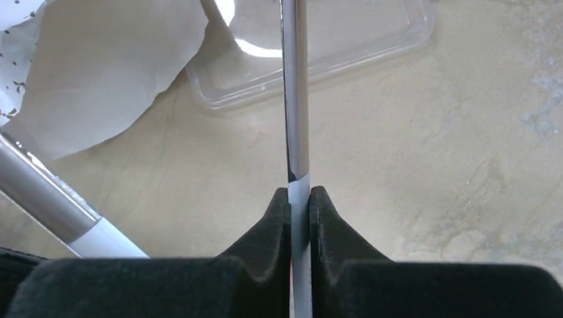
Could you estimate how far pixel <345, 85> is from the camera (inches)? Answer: 14.2 in
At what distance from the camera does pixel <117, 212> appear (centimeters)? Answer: 40.6 cm
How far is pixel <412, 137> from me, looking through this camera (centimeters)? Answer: 34.9 cm
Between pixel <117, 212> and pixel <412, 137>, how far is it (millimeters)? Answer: 323 mm
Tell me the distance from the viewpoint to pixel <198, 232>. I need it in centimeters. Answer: 39.0 cm
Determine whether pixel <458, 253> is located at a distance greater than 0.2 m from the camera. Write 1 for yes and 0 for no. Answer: 1
